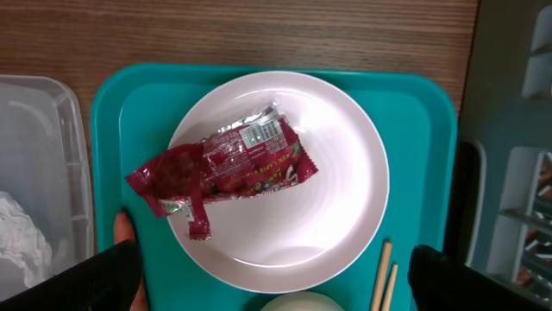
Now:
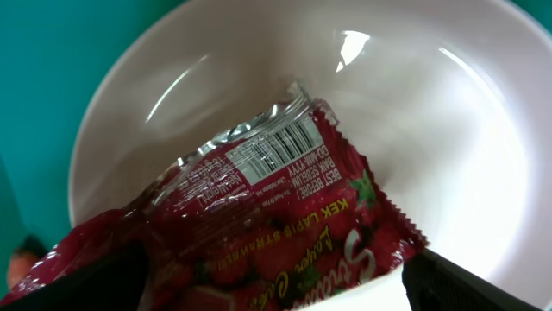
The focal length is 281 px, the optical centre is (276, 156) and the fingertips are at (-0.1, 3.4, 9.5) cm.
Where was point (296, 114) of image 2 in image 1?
[272, 118]
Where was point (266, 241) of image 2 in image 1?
[250, 174]
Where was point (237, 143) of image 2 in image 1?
[245, 126]
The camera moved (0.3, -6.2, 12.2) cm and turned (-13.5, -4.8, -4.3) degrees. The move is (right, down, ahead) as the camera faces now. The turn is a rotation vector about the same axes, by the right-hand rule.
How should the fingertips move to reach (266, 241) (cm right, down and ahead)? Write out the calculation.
Same point in image 1: (250, 174)
Lens distortion: small
Without the rotation = (250, 174) rotated by (13.5, 4.8, 4.3) degrees = (275, 106)
Disparity in y = 106 - 241 = -135 px
Pixels from centre = 106 - 156 = -50 px
Depth = (focal length * move down - pixels from centre * move ahead) / disparity = (281 * (-6.2) - (-50) * 12.2) / (-135) = (-1742.2 - (-610)) / (-135) = -1132.2 / (-135) = 8.4 cm
Right of the camera = (x - centre x) * depth / focal length = (266 - 276) * 8.4 / 281 = -0.3 cm
Down from the camera = (y - centre y) * depth / focal length = (241 - 156) * 8.4 / 281 = 2.5 cm
From the fingertips = (right, down, depth) - fingertips = (-0.3, 2.5, 8.4) - (-0.1, 3.4, 9.5) = (-0.2, -0.9, -1.1) cm
If I closed now, would that point be between the fingertips? maybe
